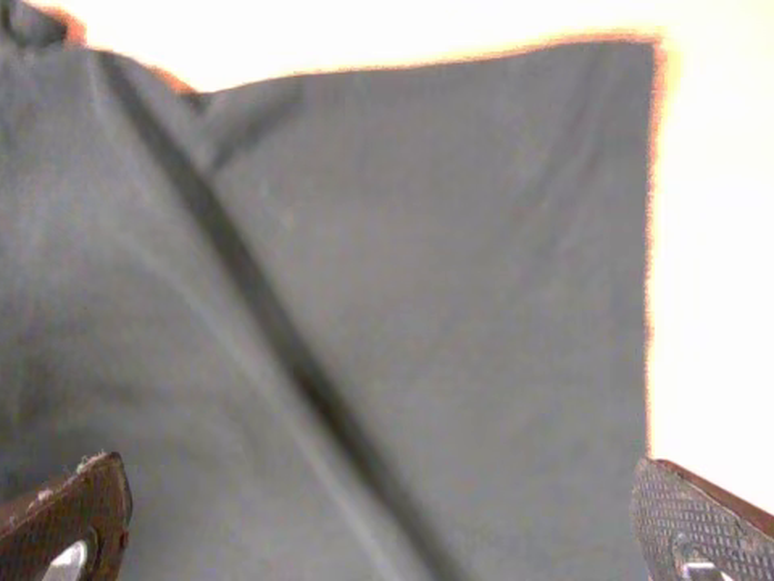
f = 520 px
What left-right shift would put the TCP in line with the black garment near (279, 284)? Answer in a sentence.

Lining my fingers up with the black garment takes a sideways move of 0.061 m left.

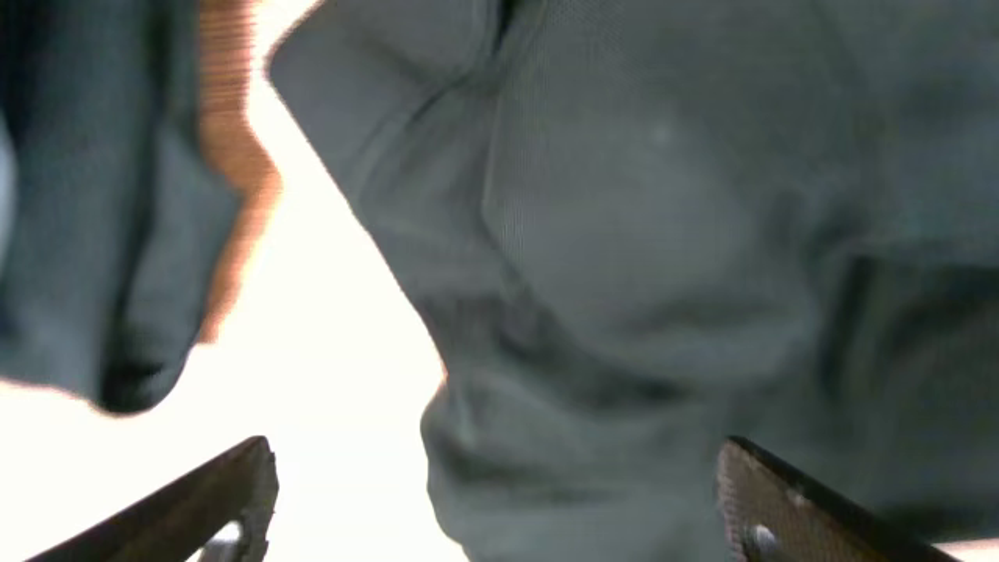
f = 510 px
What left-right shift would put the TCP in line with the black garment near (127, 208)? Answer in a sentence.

Lining my fingers up with the black garment near (127, 208) takes a sideways move of 0.125 m left.

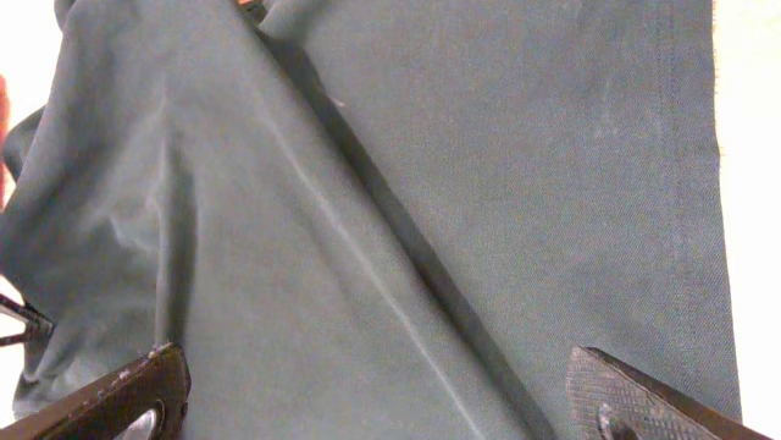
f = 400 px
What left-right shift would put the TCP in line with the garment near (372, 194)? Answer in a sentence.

Lining my fingers up with the garment takes a sideways move of 0.009 m left.

